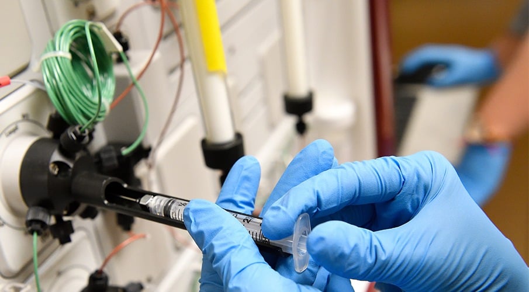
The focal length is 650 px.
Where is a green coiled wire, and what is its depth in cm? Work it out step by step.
Position in the image: (83, 76)
Edge pixels: (59, 28), (124, 155)
Apparent span = √((124 - 59)² + (155 - 28)²) = 143 px
Real span ≈ 8.2 cm
Depth = focal length · real span / apparent span = 650 · 8.2 / 143 = 37.3 cm
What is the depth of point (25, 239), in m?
0.379
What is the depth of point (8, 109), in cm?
36.1
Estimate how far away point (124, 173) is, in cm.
42.8
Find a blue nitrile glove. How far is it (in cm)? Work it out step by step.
Position in the image: (454, 63)
Edge pixels: (404, 60), (500, 69)
Apparent span = √((500 - 404)² + (69 - 60)²) = 96 px
Real span ≈ 14.2 cm
Depth = focal length · real span / apparent span = 650 · 14.2 / 96 = 96.1 cm
